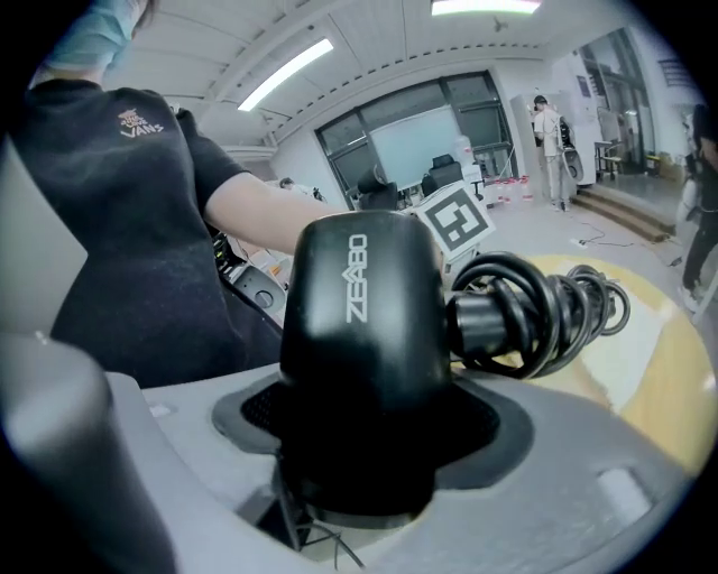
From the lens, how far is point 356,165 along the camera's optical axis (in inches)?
124.77

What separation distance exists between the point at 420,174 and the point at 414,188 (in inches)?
12.26

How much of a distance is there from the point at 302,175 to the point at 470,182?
3267 mm

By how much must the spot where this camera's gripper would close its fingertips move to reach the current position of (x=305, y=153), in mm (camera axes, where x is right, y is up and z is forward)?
(-1183, 2744, 2816)

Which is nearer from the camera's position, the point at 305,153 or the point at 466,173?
the point at 466,173

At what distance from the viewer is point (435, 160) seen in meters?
2.276

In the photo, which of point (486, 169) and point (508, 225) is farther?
point (486, 169)

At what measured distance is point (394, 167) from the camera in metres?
2.996

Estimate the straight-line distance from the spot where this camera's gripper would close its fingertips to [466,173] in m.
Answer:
3.206

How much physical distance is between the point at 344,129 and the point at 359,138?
0.380m

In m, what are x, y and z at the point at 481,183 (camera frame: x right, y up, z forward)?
(1.908, 1.598, 2.172)

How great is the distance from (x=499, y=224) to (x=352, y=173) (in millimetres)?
2965

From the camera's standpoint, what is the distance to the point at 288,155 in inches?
117.34

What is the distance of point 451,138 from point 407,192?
54.10 inches

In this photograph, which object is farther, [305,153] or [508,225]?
[305,153]

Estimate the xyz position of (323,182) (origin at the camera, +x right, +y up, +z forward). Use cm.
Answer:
(-82.9, 211.5, 322.2)

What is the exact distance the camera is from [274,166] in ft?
10.357

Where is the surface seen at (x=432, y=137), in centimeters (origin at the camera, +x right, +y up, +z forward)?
(130.6, 274.0, 248.6)

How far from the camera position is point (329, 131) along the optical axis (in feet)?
9.411

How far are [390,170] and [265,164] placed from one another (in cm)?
274.4

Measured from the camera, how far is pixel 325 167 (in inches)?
119.97

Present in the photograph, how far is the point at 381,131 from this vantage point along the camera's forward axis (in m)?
2.660

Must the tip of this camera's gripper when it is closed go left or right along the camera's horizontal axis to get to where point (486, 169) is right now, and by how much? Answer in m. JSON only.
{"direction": "right", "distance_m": 2.387}

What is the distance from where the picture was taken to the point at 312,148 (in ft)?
9.383
